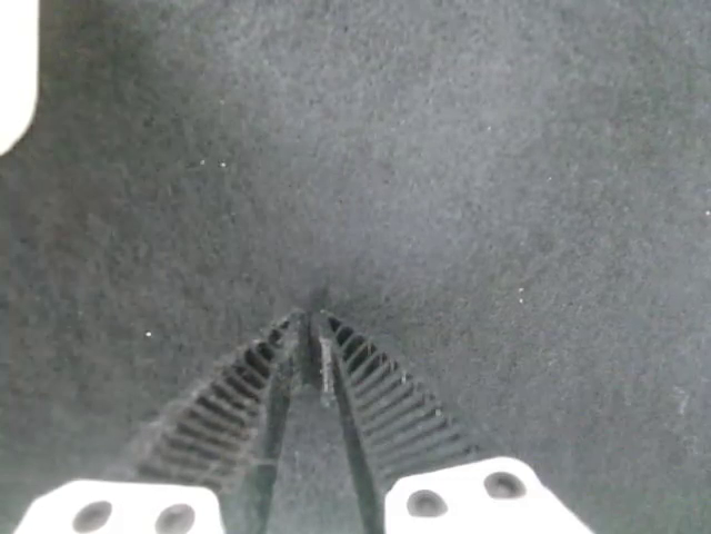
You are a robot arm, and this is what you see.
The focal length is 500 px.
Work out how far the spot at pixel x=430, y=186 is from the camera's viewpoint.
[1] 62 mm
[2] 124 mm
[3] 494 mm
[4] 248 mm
2
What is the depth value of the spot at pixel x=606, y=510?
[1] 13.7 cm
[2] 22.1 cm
1
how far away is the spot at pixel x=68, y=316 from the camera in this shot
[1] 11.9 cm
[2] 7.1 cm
1
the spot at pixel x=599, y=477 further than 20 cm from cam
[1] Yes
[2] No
2
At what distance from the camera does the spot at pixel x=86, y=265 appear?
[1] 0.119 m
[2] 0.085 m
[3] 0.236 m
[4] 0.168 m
1
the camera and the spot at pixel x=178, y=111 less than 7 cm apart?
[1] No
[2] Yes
1
